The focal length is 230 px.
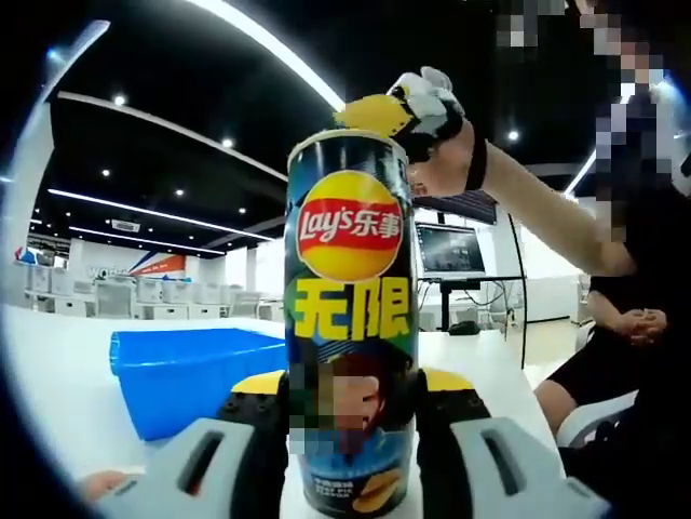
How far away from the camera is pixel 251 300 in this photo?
261.3 cm

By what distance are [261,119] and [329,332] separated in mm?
3001

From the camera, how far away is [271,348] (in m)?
0.224

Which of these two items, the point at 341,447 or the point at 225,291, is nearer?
the point at 341,447

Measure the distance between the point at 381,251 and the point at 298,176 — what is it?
1.81 inches

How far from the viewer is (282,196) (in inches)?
167.02

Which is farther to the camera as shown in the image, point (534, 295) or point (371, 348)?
point (534, 295)

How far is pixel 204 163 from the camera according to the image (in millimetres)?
2805

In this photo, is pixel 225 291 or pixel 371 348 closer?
pixel 371 348

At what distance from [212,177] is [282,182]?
1.317 metres

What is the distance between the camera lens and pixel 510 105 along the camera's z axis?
1736 mm

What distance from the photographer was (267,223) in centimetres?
546.3

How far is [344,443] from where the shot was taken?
0.210ft

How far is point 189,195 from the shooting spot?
3575 millimetres

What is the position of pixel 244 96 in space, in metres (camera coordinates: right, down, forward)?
(-1.193, -1.842, 1.791)

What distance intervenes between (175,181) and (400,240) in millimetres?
4613

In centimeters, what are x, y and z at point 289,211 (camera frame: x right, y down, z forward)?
(-2.6, -2.2, 9.0)

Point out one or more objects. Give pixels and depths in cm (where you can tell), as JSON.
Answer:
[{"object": "box", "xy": [188, 374], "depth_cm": 13.7}, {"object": "chip container", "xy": [351, 324], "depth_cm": 7.6}, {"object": "table", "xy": [65, 378]}]
